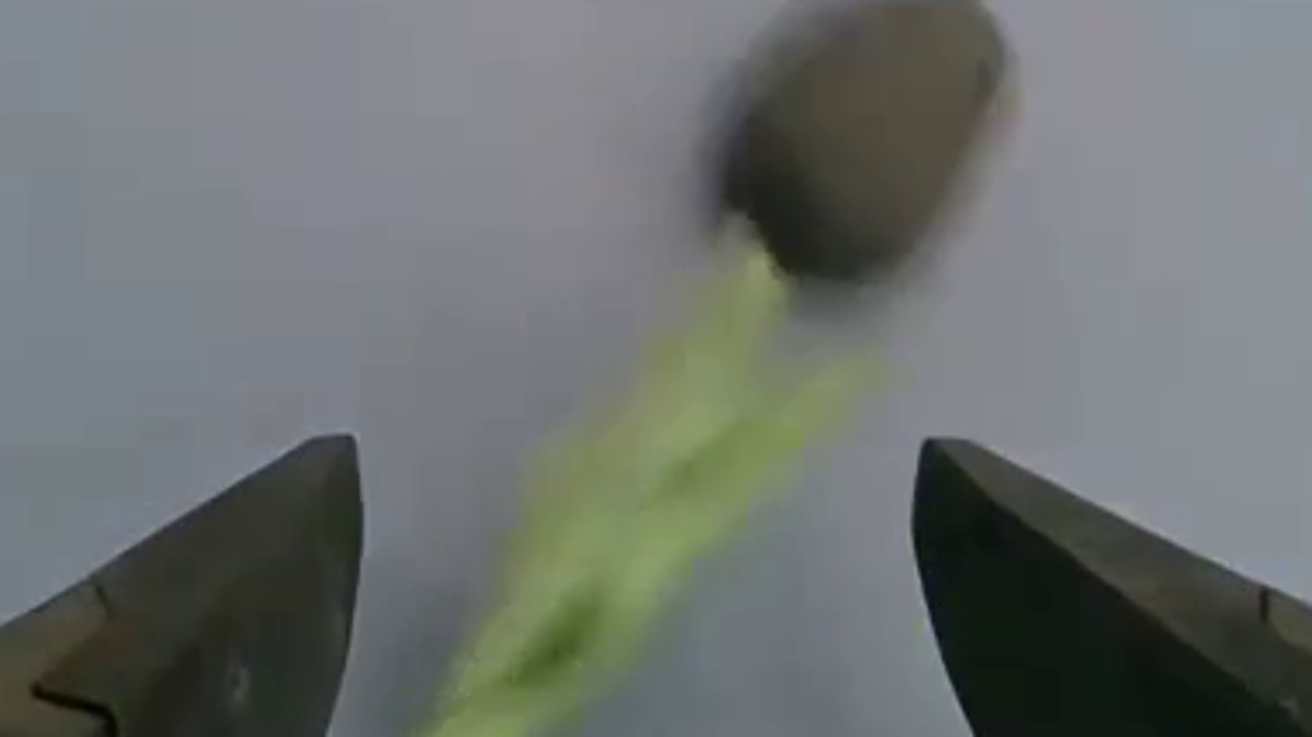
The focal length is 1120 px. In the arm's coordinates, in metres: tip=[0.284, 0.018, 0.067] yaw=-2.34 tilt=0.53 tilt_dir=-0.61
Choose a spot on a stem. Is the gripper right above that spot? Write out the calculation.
Stem: pixel (579, 603)
Going straight down, the gripper lands at: (648, 488)
Offset right in the picture ≈ -0.010 m
Offset up in the picture ≈ -0.017 m
Picture right, in the arm's axes = (cos(yaw), sin(yaw)) = (cos(-2.34), sin(-2.34)) = (-0.696, -0.718)
Picture up, in the arm's axes = (-sin(yaw), cos(yaw)) = (0.718, -0.696)
Move = offset right × picture right + offset up × picture up = -0.010 × (-0.696, -0.718) + (-0.017) × (0.718, -0.696) = (-0.005, 0.019) m
New position = tip + move = (0.284, 0.018) + (-0.005, 0.019) = (0.279, 0.037) m
Distance to move = √((-0.005)² + 0.019²) = 0.01965 m
Lined up (within 0.02 m)? 0.01965 < 0.02, so yes
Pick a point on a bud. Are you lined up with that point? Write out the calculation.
Bud: pixel (863, 115)
Going straight down, the gripper lands at: (648, 488)
Offset right in the picture ≈ 0.032 m
Offset up in the picture ≈ 0.053 m
Picture right, in the arm's axes = (cos(yaw), sin(yaw)) = (cos(-2.34), sin(-2.34)) = (-0.696, -0.718)
Picture up, in the arm's axes = (-sin(yaw), cos(yaw)) = (0.718, -0.696)
Move = offset right × picture right + offset up × picture up = 0.032 × (-0.696, -0.718) + 0.053 × (0.718, -0.696) = (0.016, -0.060) m
New position = tip + move = (0.284, 0.018) + (0.016, -0.060) = (0.300, -0.042) m
Distance to move = √(0.016² + (-0.060)²) = 0.062 m
Lined up (within 0.02 m)? 0.062 ≥ 0.02, so no
